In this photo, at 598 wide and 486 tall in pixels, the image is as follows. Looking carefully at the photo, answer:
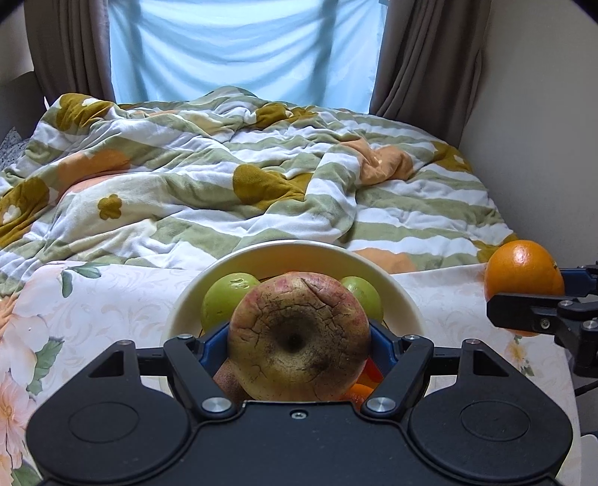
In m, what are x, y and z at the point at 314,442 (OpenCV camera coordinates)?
(0.003, 0.038, 0.050)

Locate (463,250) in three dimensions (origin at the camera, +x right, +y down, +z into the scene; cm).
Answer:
(32.2, -2.1, 48.1)

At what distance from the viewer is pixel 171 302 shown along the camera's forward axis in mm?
225

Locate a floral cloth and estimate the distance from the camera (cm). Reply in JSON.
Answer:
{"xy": [105, 299], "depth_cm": 21.7}

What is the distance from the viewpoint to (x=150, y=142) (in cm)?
63.3

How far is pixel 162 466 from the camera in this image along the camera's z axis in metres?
0.04

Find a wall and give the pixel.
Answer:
(542, 131)

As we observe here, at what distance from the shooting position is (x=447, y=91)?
945 millimetres

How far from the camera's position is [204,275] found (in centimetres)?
20.6

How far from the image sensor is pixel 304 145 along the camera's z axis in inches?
29.81

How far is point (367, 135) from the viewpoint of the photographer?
864mm

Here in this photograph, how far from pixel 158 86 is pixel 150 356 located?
1.45 meters

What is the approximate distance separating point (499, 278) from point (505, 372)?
70 millimetres

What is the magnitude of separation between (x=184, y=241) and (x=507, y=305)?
49.6 cm

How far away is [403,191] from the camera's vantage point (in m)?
0.69

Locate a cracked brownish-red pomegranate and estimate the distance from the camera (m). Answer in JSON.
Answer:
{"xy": [299, 337], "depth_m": 0.111}

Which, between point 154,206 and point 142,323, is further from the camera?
point 154,206

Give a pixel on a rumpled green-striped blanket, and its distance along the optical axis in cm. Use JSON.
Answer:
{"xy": [262, 180], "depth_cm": 57.0}

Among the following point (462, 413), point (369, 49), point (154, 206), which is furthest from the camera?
point (369, 49)

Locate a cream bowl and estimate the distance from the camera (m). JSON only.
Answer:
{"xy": [402, 295], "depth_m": 0.211}

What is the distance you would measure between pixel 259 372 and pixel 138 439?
67mm

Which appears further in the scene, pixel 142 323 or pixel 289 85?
pixel 289 85
